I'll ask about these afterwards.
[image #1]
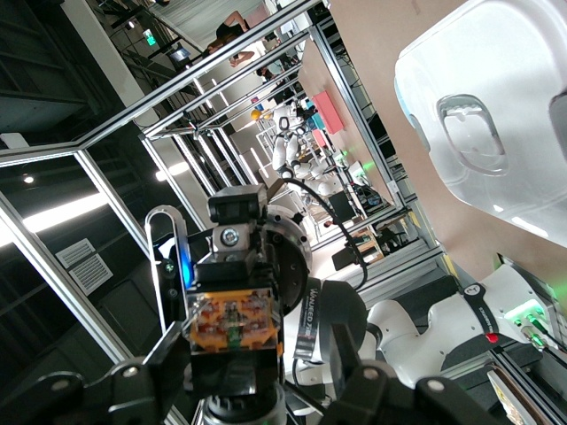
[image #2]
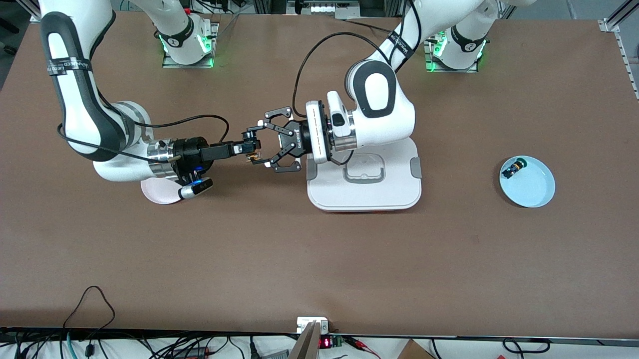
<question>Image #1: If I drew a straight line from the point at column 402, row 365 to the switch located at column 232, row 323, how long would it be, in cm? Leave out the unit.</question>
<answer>76.7</answer>
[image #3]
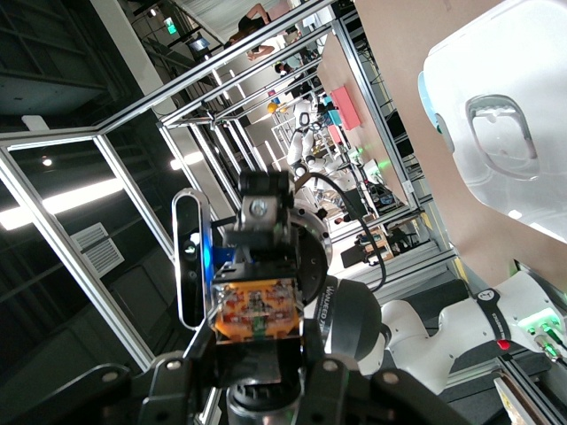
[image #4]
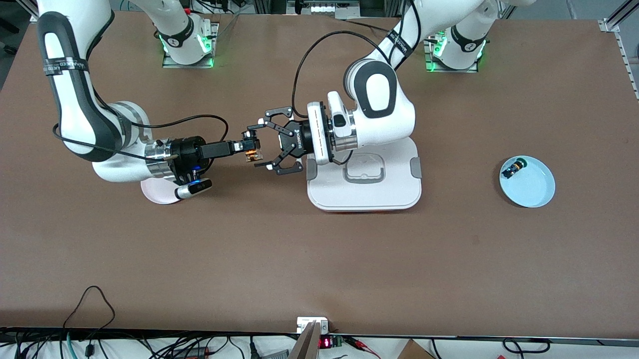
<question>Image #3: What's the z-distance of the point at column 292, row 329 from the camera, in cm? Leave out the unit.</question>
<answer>13.9</answer>
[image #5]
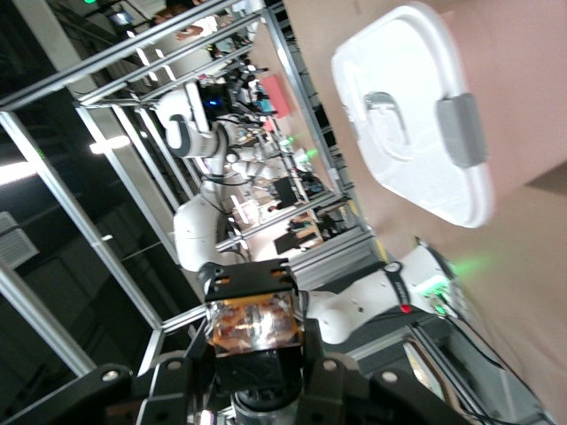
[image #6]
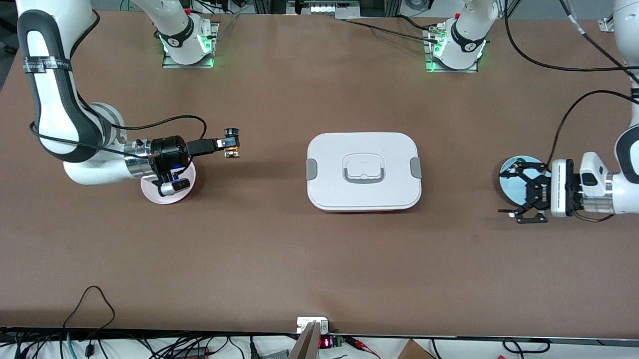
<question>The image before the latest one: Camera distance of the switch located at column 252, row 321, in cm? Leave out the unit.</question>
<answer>12.8</answer>
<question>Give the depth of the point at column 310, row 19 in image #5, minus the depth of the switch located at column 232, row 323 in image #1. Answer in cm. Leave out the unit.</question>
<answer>92.9</answer>
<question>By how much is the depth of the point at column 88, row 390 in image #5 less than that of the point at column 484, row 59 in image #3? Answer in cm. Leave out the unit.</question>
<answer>23.0</answer>
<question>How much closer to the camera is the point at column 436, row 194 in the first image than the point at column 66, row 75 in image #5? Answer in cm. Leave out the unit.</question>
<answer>33.9</answer>
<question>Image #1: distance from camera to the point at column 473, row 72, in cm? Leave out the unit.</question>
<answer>31.0</answer>
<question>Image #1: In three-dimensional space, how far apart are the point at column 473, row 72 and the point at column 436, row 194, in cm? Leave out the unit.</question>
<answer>95.5</answer>
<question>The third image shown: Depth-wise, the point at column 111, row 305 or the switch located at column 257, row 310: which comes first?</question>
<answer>switch located at column 257, row 310</answer>
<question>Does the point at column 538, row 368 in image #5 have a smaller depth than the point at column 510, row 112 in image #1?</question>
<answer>no</answer>
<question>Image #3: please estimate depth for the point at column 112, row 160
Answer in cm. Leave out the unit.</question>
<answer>149.7</answer>
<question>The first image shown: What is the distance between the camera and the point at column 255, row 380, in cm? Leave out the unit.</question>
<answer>15.1</answer>
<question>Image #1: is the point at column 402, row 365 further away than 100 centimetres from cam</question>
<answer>no</answer>
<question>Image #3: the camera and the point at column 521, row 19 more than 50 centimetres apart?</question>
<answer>no</answer>
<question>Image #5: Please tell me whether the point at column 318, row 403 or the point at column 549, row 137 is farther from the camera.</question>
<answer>point at column 549, row 137</answer>
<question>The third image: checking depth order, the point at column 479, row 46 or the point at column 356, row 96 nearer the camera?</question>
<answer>point at column 479, row 46</answer>
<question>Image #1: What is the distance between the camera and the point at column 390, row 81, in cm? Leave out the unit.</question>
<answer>105.0</answer>
